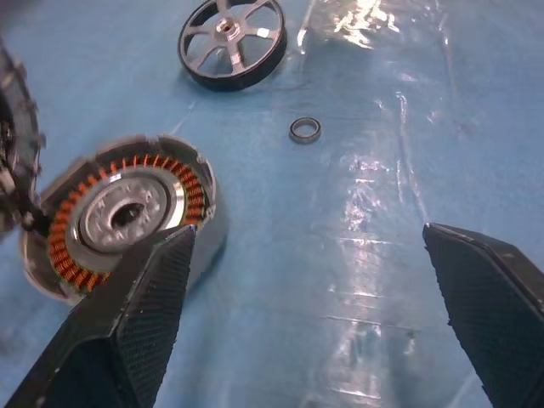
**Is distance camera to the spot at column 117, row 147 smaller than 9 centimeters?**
No.

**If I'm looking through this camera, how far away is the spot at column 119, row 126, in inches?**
Approximately 9.5 inches.

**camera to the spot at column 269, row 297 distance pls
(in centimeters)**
Approximately 15.9 centimeters.

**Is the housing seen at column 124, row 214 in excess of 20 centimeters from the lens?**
No.

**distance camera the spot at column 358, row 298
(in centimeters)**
Approximately 15.3 centimeters.

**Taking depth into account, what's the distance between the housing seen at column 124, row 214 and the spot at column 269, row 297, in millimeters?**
Approximately 81 millimeters.

